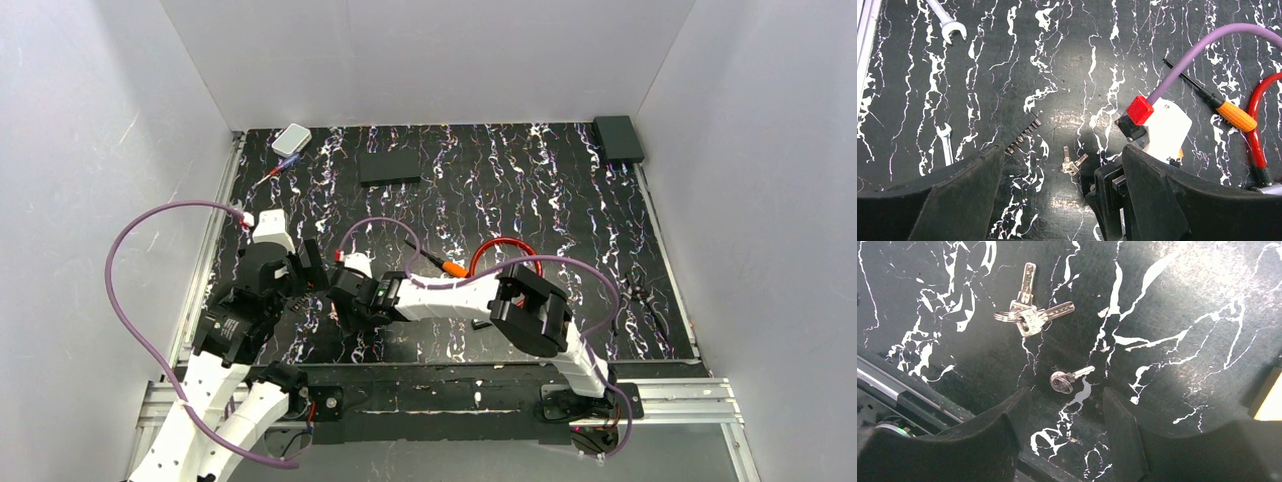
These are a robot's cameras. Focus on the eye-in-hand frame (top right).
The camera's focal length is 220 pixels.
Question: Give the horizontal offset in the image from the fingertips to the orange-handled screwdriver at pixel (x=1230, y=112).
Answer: right by 10.8 in

